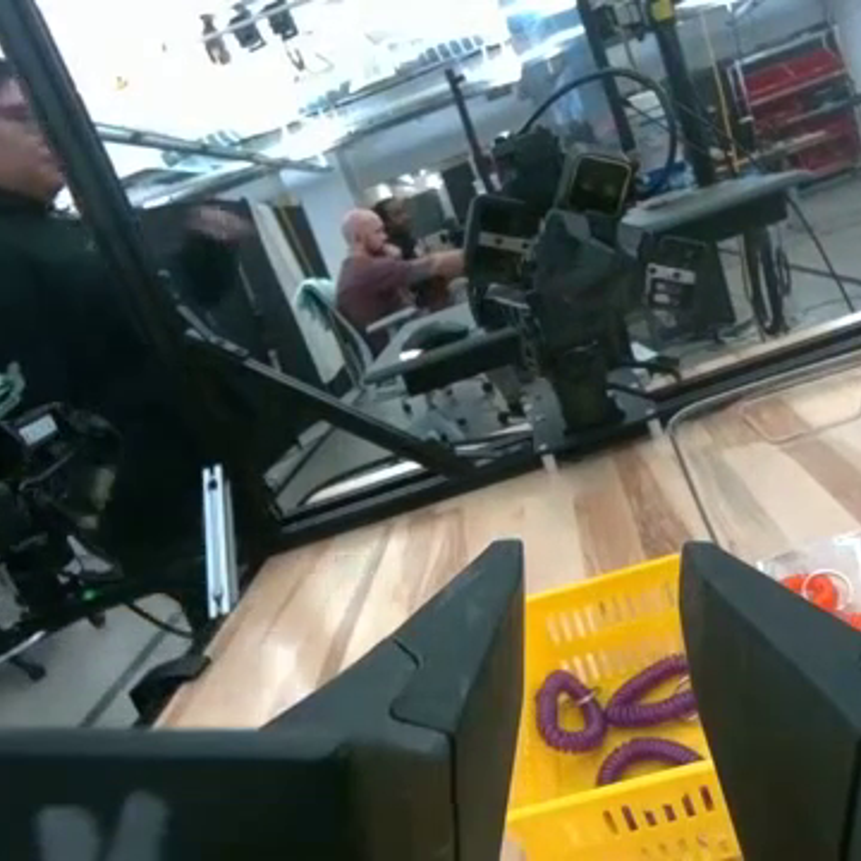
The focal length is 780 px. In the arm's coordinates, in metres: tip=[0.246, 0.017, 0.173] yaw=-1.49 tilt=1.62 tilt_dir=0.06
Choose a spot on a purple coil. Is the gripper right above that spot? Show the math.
Purple coil: at (565, 740)
Where the gripper would land: below the picture
Gap right in the picture ≈ -0.047 m
Gap up in the picture ≈ 0.195 m
Picture right, in the arm's axes = (cos(yaw), sin(yaw)) = (cos(-1.49), sin(-1.49)) = (0.081, -0.997)
Picture up, in the arm's axes = (-sin(yaw), cos(yaw)) = (0.997, 0.081)
Move = gap right × picture right + gap up × picture up = -0.047 × (0.081, -0.997) + 0.195 × (0.997, 0.081) = (0.191, 0.063) m
Goal = tip + move = (0.246, 0.017) + (0.191, 0.063) = (0.437, 0.080) m
Length of the move = √(0.191² + 0.063²) = 0.201 m
Lined up (within 0.02 m)? 0.201 ≥ 0.02, so no
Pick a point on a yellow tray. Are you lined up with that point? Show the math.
Yellow tray: at (603, 623)
Where the gripper would land: below the picture
Gap right in the picture ≈ -0.019 m
Gap up in the picture ≈ 0.258 m
Picture right, in the arm's axes = (cos(yaw), sin(yaw)) = (cos(-1.49), sin(-1.49)) = (0.081, -0.997)
Picture up, in the arm's axes = (-sin(yaw), cos(yaw)) = (0.997, 0.081)
Move = gap right × picture right + gap up × picture up = -0.019 × (0.081, -0.997) + 0.258 × (0.997, 0.081) = (0.256, 0.040) m
Goal = tip + move = (0.246, 0.017) + (0.256, 0.040) = (0.502, 0.057) m
Length of the move = √(0.256² + 0.040²) = 0.259 m
Lined up (within 0.02 m)? 0.259 ≥ 0.02, so no
